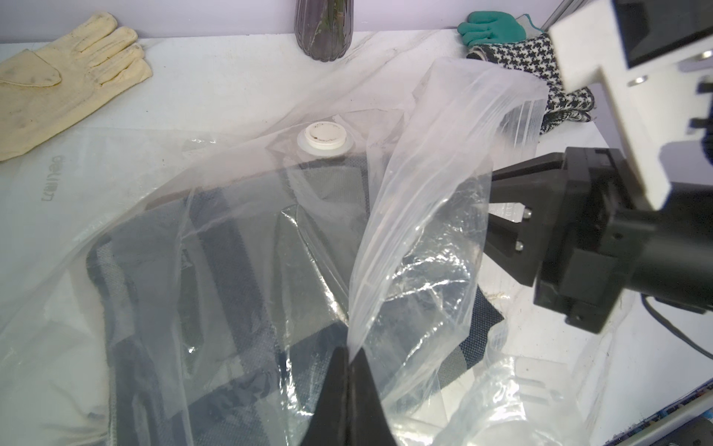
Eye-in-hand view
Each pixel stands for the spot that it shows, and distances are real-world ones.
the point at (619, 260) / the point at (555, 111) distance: 0.48m.
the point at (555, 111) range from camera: 0.47m.
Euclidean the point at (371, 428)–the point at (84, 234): 0.41m.
